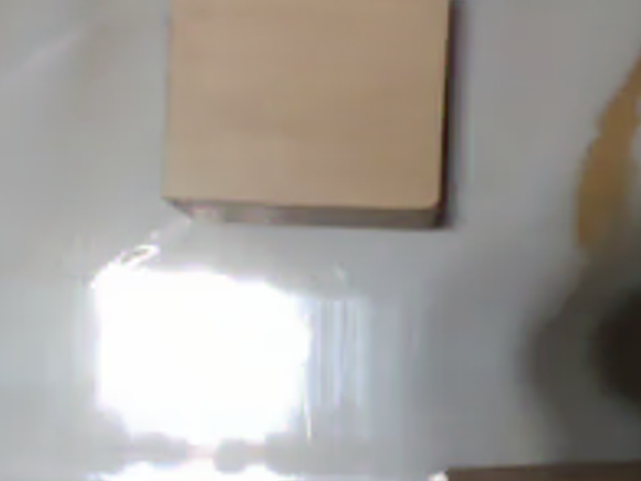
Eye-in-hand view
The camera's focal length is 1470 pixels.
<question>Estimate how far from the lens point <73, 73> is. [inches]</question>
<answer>about 12.5 in</answer>
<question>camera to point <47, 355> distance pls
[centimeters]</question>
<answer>about 31.3 cm</answer>
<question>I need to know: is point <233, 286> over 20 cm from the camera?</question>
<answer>yep</answer>
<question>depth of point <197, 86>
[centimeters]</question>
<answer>about 26.9 cm</answer>
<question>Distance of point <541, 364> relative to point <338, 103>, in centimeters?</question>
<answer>about 7.9 cm</answer>
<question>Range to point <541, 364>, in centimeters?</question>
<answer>about 31.0 cm</answer>
